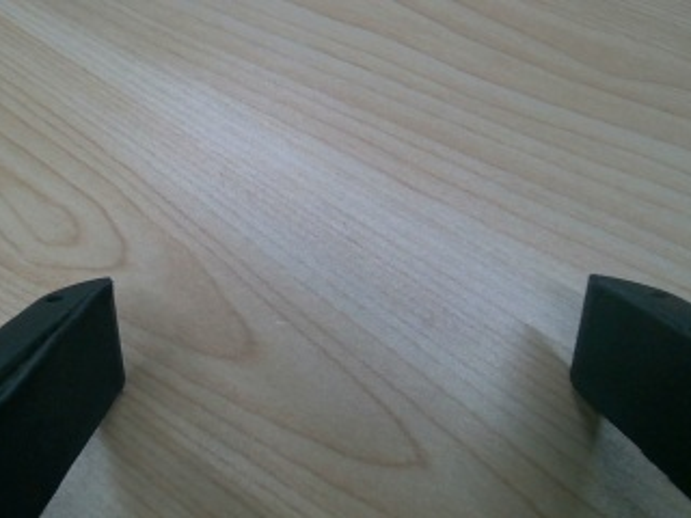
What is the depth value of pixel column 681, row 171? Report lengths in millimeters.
Looks like 128 mm.
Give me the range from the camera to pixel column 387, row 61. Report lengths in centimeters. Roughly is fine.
Depth: 14 cm.
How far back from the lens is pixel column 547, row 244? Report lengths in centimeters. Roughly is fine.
Somewhere near 11 cm.
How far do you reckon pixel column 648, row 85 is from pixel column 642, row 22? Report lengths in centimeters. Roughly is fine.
I get 3 cm.
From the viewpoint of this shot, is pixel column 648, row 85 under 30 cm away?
yes
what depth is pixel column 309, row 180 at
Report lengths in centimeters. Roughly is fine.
12 cm.
